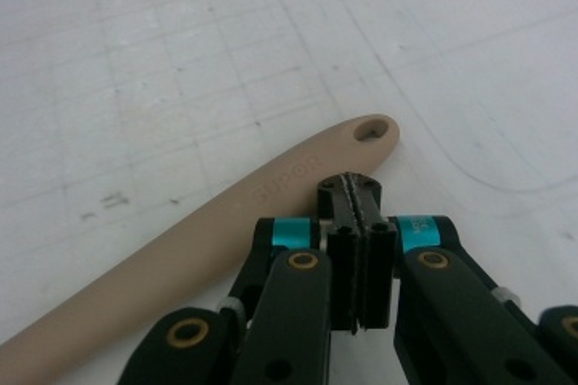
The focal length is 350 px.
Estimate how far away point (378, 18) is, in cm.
15.2
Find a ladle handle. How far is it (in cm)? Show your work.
Location: (209, 233)
Edges: (167, 231), (206, 287)
Apparent span = √((206 − 167)² + (287 − 231)²) = 68 px
Physical span ≈ 1.6 cm
Distance from the camera = focal length × physical span ÷ apparent span = 350 × 1.6 ÷ 68 = 8.2 cm
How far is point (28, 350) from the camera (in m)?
0.075
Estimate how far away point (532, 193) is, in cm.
11.7
